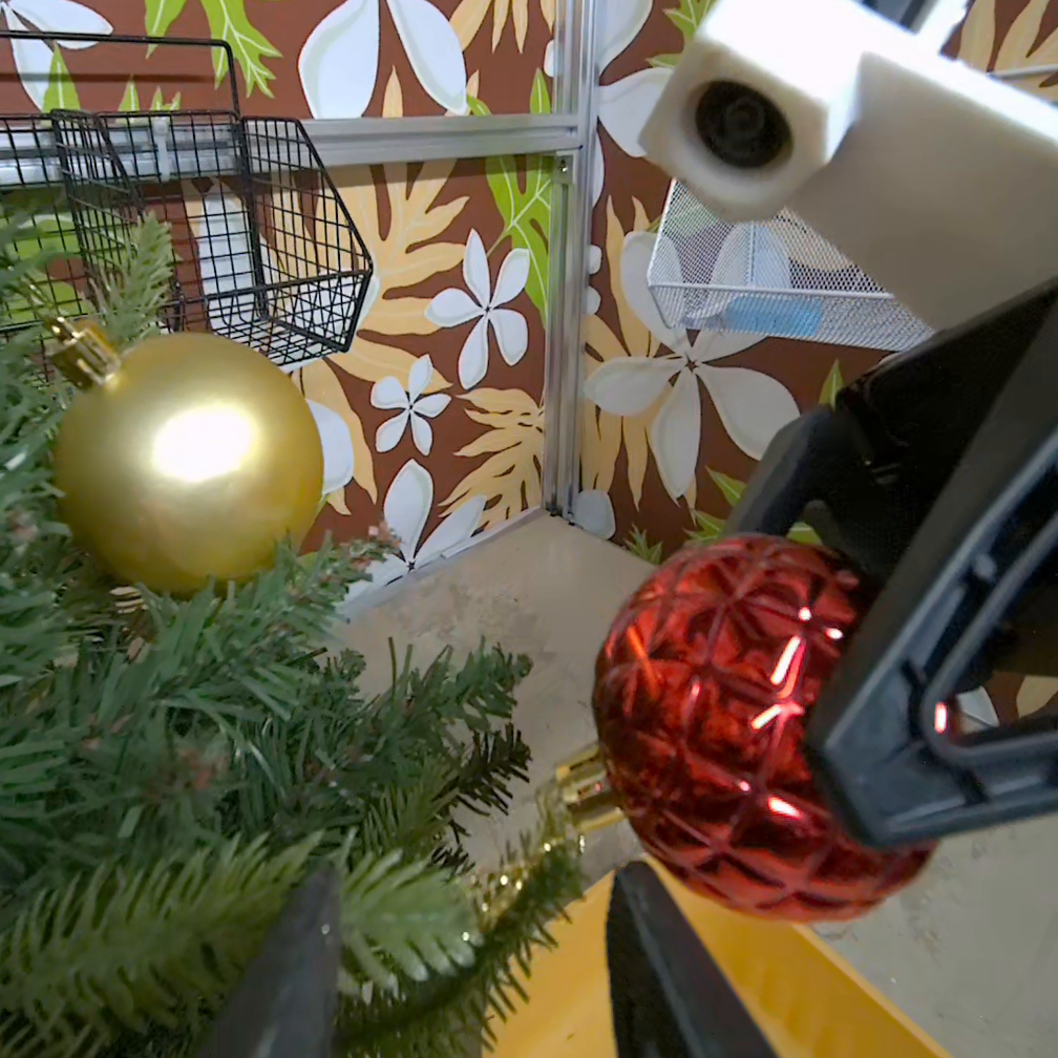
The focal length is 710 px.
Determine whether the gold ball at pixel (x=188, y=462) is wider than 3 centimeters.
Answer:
Yes.
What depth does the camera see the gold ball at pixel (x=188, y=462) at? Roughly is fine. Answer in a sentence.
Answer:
The z-distance from the camera to the gold ball at pixel (x=188, y=462) is 14 centimeters.
